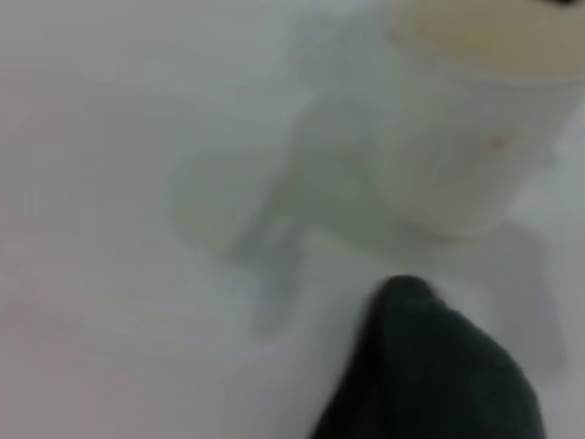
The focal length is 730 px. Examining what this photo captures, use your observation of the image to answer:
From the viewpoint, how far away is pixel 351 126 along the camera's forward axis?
0.284 m

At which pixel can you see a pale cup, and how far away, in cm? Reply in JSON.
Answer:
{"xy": [492, 107], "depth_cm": 20.3}

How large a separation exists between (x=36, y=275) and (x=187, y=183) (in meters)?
0.059

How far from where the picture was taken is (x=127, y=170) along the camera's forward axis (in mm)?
260

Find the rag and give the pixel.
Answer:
(438,394)

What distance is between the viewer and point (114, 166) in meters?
0.260

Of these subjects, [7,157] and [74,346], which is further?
[7,157]

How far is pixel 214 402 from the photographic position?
21.1cm

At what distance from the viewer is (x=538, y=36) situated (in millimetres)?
227

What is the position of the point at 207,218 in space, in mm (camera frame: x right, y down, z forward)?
(-29, 0, 250)

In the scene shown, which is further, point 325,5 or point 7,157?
point 325,5

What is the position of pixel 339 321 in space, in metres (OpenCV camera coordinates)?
(0.015, 0.032, 0.231)

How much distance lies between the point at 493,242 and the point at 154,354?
0.122m

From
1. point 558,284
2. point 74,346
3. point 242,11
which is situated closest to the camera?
point 74,346

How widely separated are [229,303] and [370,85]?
11.9cm

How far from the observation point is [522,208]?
10.53 inches

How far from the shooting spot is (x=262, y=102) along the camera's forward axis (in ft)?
0.944

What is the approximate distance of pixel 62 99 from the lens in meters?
0.277

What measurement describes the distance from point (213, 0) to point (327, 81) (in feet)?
0.224
